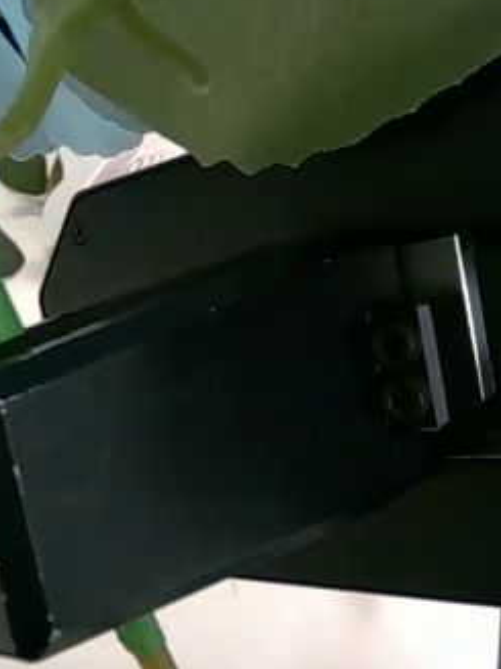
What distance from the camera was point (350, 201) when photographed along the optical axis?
0.10 metres

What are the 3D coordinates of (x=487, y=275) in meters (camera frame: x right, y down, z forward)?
(0.027, -0.007, 0.092)

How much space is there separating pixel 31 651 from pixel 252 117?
61 millimetres

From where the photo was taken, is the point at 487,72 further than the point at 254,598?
No

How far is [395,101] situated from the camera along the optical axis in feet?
0.28

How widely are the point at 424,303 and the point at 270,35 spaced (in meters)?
0.03

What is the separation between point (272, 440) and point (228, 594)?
1.586 feet

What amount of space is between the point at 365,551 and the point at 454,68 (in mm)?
61

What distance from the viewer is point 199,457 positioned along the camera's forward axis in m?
0.07

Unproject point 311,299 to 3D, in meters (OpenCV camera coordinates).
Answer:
(0.006, -0.003, 0.081)

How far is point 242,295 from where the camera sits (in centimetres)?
7.5

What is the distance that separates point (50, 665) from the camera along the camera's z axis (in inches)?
15.77

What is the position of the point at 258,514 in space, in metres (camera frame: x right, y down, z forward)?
(0.001, 0.016, 0.071)

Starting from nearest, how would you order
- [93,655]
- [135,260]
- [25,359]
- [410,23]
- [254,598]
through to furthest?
[25,359] → [410,23] → [135,260] → [93,655] → [254,598]

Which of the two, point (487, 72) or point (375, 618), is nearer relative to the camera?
point (487, 72)

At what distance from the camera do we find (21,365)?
5.8 centimetres

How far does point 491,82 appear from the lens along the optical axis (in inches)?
3.35

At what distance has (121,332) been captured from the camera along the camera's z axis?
64 millimetres

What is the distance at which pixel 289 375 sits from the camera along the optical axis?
0.08 meters

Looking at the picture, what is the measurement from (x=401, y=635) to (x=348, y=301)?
61.0cm

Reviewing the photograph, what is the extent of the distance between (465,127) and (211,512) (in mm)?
50

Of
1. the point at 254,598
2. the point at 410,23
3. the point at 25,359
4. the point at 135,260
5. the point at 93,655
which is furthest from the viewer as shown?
the point at 254,598

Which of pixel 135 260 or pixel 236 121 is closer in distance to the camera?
pixel 236 121
